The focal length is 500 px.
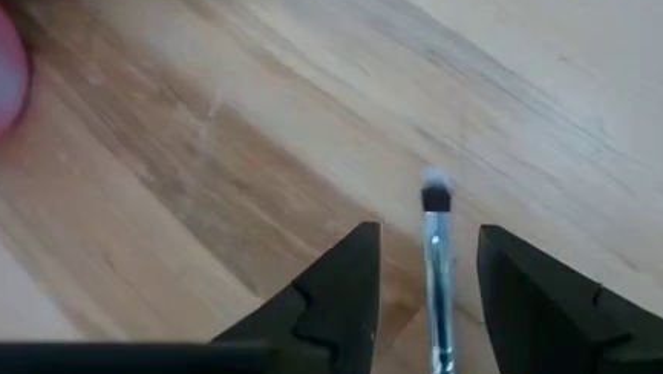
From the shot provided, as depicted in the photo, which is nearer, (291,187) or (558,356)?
(558,356)

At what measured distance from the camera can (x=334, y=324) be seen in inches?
2.54

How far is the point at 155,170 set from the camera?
152 mm

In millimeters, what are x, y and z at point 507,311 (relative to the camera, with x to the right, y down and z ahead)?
(31, 22, 85)

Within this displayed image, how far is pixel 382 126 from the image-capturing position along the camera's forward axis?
132 millimetres

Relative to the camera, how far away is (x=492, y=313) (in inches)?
3.70

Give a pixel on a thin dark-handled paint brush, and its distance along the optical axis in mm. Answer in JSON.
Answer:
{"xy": [435, 262], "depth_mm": 124}

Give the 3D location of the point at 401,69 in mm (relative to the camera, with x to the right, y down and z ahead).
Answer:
(19, -32, 132)

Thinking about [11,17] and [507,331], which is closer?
[507,331]

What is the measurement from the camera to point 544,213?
0.384 feet

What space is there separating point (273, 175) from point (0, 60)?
3.51 inches

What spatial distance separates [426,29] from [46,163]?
0.124 metres

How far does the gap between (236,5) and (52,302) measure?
0.339ft

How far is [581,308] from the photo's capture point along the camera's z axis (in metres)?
0.065

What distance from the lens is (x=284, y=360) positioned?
0.041 m

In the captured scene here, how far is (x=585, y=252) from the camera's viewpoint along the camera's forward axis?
0.113m
